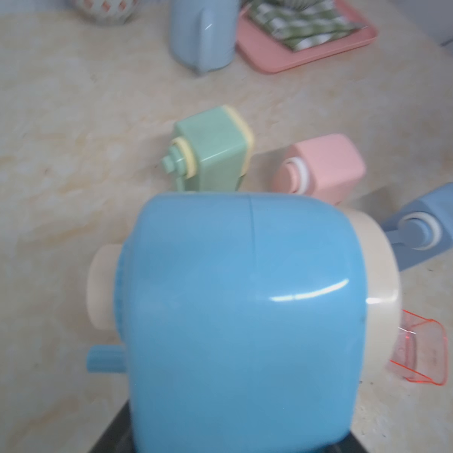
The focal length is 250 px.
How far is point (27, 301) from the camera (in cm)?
21.0
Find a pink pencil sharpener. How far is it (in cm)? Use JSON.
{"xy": [322, 168], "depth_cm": 22.6}
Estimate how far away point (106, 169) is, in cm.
27.4
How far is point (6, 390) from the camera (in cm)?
18.6
